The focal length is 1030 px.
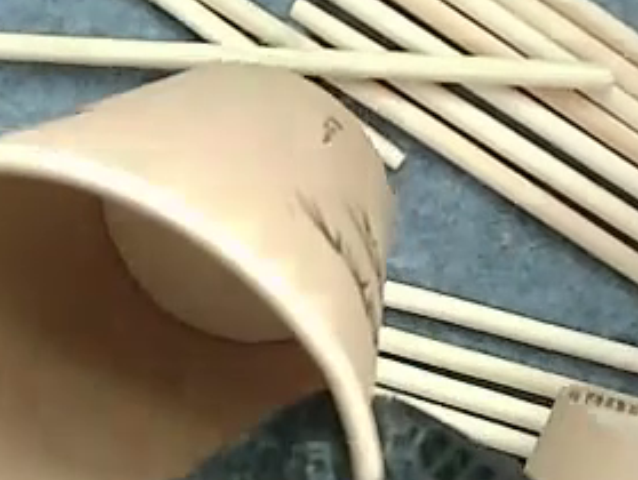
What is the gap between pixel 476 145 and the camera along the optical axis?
224 millimetres

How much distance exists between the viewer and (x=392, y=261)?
0.764 feet

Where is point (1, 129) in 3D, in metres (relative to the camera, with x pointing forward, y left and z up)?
(0.240, 0.070, 0.025)

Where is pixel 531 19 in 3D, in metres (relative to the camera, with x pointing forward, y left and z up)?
(0.214, -0.045, 0.047)

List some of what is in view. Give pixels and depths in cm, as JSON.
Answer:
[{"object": "chopsticks", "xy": [588, 131], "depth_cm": 21.8}]

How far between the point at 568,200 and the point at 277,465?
13.1 centimetres

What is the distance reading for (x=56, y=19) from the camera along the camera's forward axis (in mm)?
234

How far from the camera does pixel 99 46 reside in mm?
226

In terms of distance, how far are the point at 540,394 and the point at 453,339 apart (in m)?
0.023

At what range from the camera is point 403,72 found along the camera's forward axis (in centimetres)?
21.6

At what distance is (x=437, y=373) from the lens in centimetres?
23.5

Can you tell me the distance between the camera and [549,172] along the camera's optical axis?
220 mm

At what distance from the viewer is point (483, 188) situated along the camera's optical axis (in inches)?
8.95
